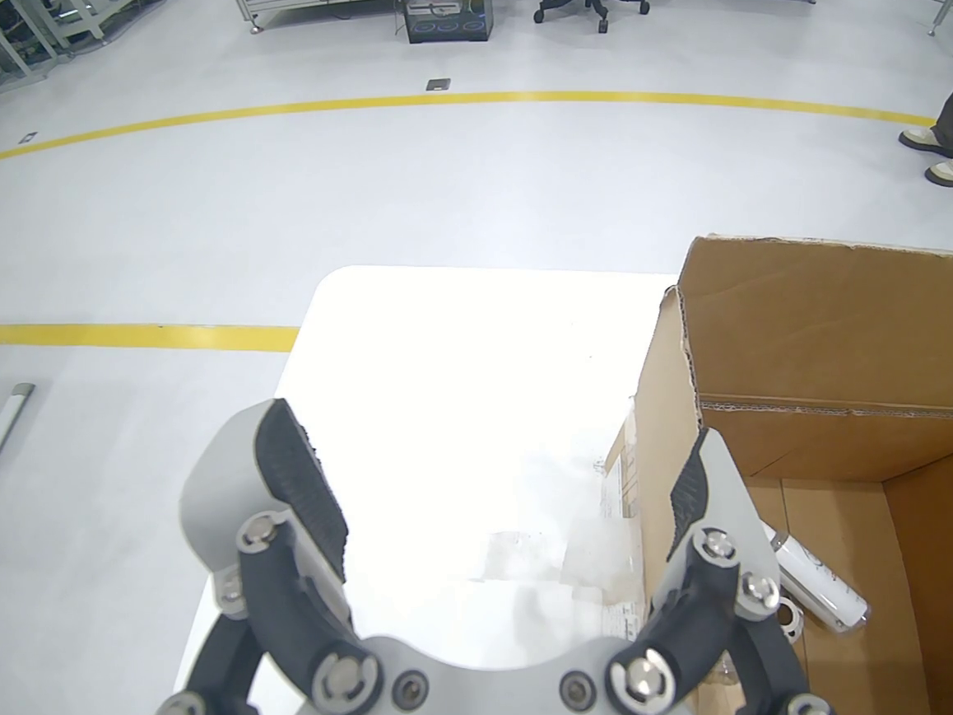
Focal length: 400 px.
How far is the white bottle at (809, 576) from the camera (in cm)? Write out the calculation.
Real size ≈ 4.0 cm
Endpoints: (792, 597), (822, 563)
Size in pixels = √((822 − 792)² + (597 − 563)²) = 45 px
Distance = focal length × real size / size in pixels = 400 × 4.0 / 45 = 35.6 cm
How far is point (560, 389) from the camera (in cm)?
47.3
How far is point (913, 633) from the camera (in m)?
0.333
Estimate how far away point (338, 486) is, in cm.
43.6
